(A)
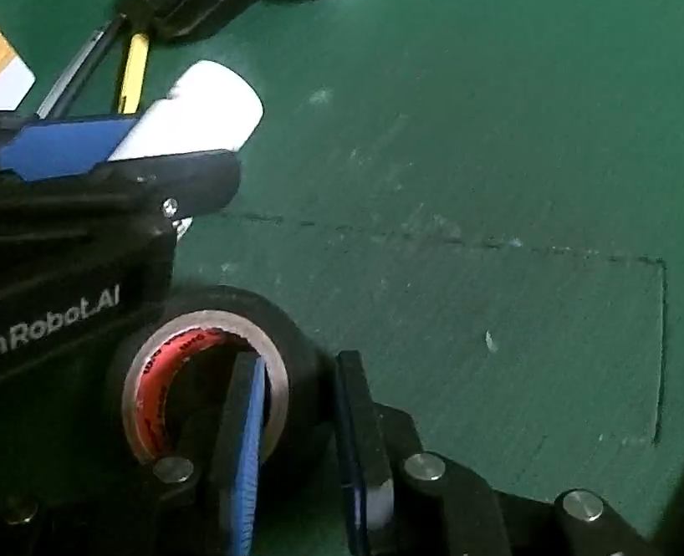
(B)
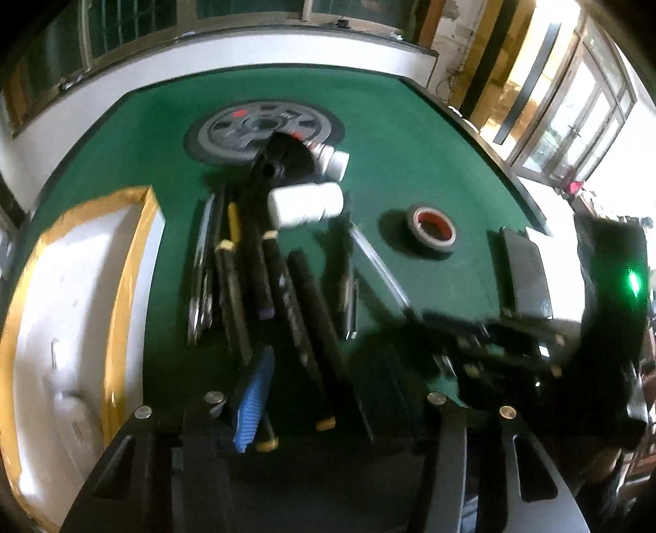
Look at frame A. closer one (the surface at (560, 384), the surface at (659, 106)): the surface at (560, 384)
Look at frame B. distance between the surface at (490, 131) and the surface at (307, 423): 1756 millimeters
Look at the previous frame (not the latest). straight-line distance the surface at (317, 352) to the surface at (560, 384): 64 millimeters
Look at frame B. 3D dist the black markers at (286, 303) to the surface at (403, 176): 220 millimeters
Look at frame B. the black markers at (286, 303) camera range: 166 millimeters
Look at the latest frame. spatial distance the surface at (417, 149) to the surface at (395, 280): 247 millimeters
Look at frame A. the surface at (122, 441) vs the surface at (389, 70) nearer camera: the surface at (122, 441)
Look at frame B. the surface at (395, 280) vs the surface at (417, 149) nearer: the surface at (395, 280)
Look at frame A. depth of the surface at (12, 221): 76 millimeters
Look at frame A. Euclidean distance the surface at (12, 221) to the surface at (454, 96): 138 millimeters
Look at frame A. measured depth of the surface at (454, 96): 161 millimeters
